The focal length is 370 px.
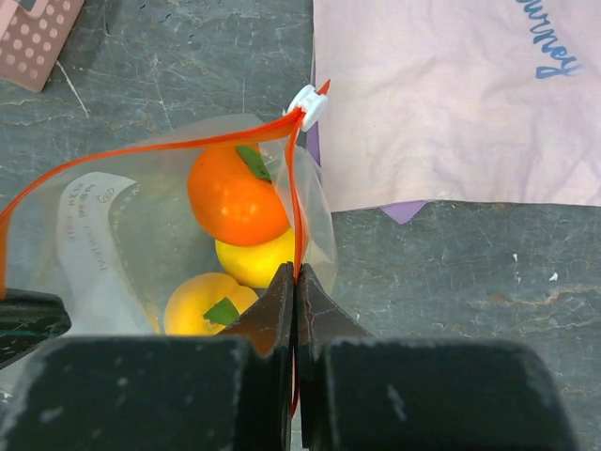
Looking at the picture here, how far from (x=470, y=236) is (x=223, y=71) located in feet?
1.011

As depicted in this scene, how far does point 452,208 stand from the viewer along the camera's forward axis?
0.382 metres

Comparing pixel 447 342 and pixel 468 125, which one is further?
pixel 468 125

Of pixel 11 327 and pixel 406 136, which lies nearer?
pixel 11 327

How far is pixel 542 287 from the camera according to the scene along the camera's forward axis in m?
0.384

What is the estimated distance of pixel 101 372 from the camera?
0.032m

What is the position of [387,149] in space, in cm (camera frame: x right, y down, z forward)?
(8.9, -7.8, 37.2)

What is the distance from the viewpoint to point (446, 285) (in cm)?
38.1

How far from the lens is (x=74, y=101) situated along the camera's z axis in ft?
1.219

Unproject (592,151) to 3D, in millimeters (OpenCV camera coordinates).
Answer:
(300, -77, 373)

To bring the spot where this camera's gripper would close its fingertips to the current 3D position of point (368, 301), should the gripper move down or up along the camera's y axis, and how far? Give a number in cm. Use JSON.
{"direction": "down", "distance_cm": 6.0}

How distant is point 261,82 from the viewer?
1.238 ft

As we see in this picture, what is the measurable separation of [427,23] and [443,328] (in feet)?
1.010

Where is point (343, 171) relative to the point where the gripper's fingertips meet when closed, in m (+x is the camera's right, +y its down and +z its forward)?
(0.046, -0.073, 0.225)

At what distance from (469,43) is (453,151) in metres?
0.105

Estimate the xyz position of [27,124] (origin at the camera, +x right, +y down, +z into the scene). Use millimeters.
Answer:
(-278, -104, 370)

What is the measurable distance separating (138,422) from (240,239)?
21.7cm

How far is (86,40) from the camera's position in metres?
0.372

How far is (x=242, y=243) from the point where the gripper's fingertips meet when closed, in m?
0.106

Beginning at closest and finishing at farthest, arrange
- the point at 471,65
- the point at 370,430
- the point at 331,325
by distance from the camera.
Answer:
the point at 370,430
the point at 331,325
the point at 471,65

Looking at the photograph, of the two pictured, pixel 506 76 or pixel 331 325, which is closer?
pixel 331 325

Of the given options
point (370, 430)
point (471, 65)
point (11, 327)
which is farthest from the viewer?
point (471, 65)

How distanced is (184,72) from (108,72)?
0.078m

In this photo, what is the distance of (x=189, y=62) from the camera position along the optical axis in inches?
14.77

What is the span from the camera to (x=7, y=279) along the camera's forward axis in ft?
1.207

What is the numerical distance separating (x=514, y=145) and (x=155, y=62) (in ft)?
1.236

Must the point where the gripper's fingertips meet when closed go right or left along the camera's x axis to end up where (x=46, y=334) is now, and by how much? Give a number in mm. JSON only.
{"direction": "left", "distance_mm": 102}
